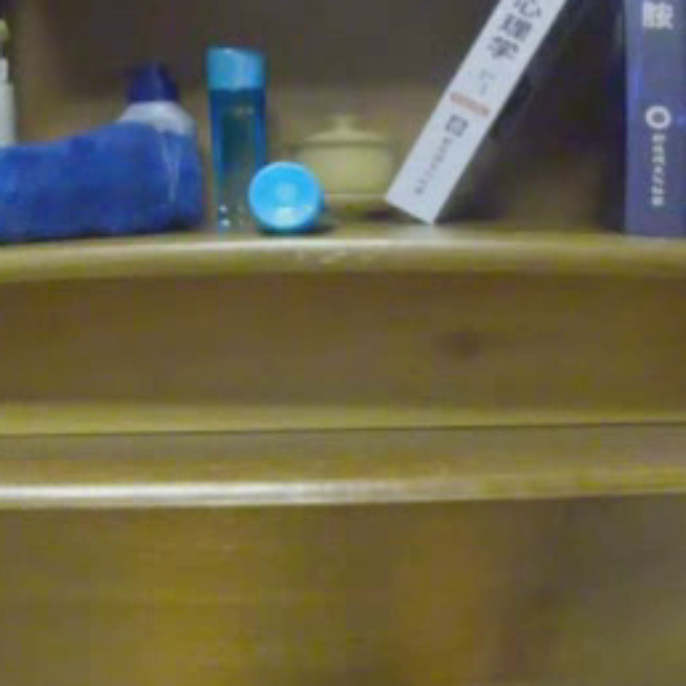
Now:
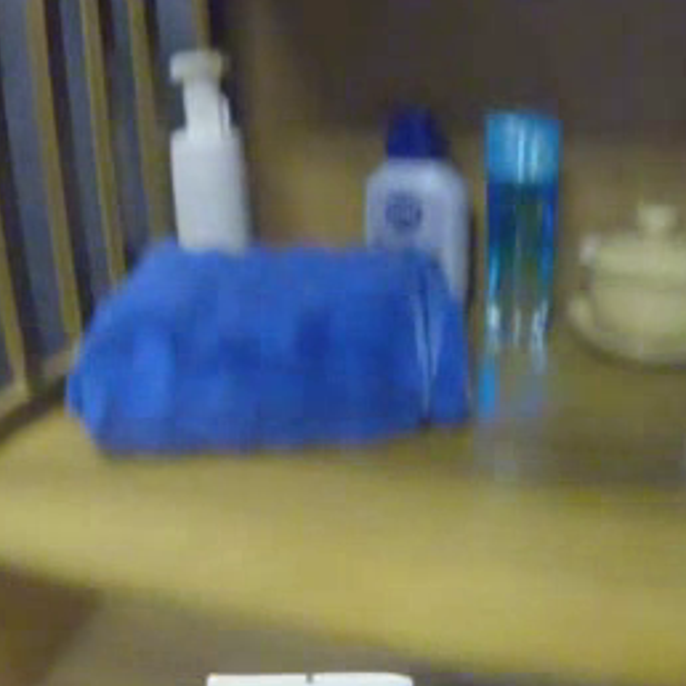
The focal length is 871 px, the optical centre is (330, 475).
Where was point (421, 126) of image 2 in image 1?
[156, 76]
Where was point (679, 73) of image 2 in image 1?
[351, 28]
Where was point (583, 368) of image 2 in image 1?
hidden
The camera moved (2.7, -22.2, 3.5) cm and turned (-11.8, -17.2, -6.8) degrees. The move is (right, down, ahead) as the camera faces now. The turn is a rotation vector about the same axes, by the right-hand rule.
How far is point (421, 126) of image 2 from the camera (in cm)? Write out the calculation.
In image 1: (156, 76)
Lens distortion: too large to triangulate
Depth by eye ≈ 45.1 cm
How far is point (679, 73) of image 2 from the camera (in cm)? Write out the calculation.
In image 1: (351, 28)
Lens distortion: too large to triangulate
Depth by eye ≈ 42.2 cm
